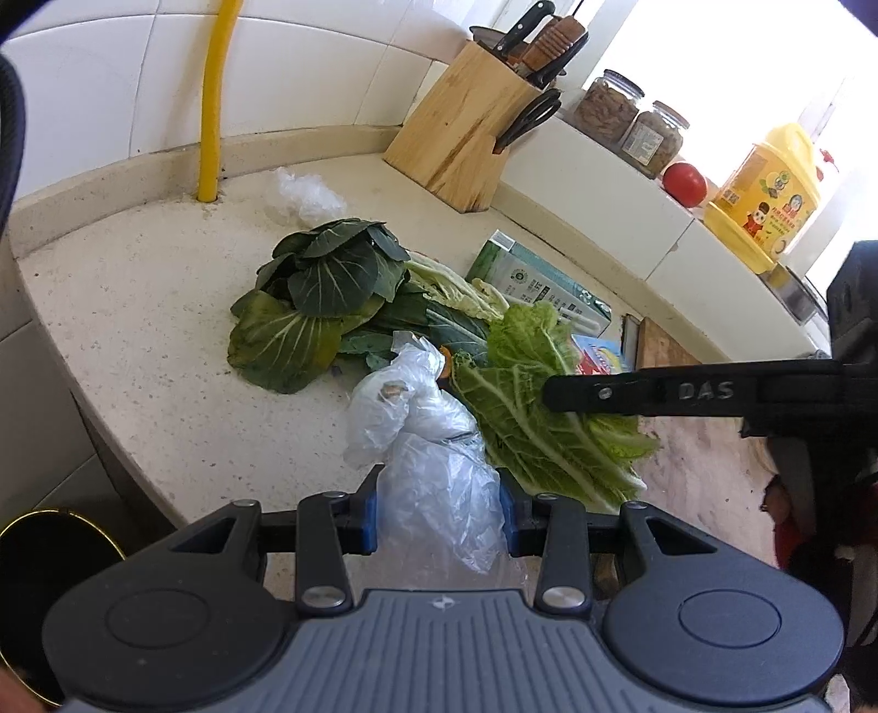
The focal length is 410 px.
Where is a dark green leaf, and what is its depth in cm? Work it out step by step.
Position in the image: (336, 286)
Edges: (295, 307), (377, 263)
Apparent span = √((377 - 295)² + (307 - 263)²) = 93 px
Actual span ≈ 5.1 cm
Distance from the camera = focal length × actual span / apparent span = 410 × 5.1 / 93 = 22.5 cm
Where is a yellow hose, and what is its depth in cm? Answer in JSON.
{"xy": [212, 92], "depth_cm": 23.6}
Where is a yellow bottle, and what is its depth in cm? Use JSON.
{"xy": [766, 201], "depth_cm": 38.2}
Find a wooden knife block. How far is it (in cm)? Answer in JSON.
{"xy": [443, 147], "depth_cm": 46.6}
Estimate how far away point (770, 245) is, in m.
0.423
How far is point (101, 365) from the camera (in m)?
0.167
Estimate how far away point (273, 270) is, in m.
0.216
